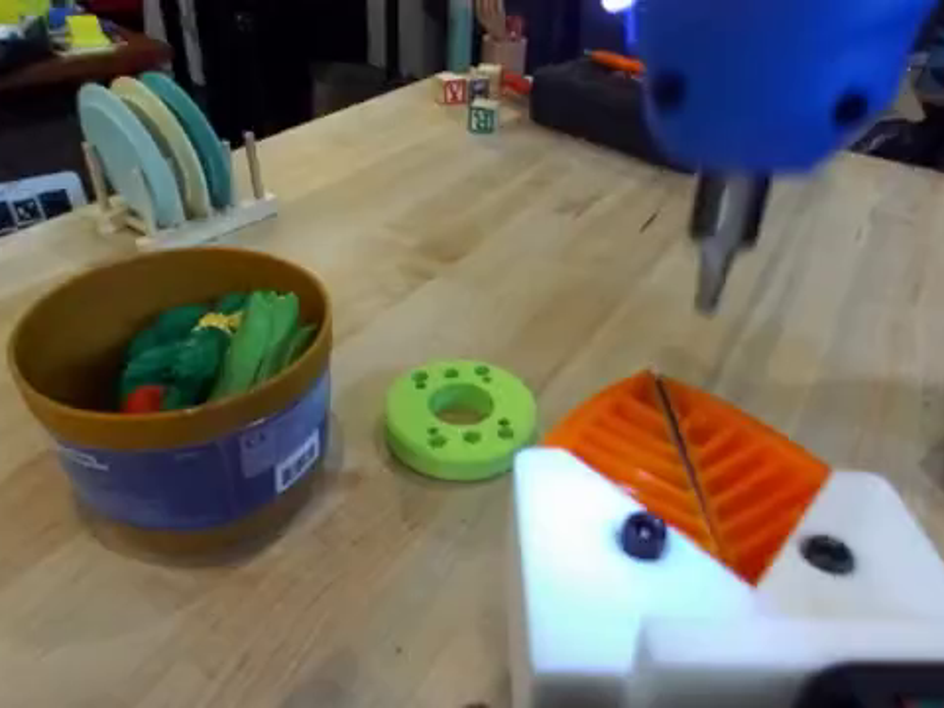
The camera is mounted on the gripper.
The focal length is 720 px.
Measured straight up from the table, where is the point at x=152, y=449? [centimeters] 8.3
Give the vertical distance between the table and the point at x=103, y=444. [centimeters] 8.5
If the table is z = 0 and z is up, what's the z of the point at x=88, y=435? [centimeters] 8.9
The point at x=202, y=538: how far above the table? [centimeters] 2.0
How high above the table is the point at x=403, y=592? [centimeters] 0.0
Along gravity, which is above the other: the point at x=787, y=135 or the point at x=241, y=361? point at x=787, y=135
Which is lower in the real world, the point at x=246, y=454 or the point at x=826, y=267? point at x=826, y=267
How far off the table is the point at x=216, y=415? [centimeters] 9.5
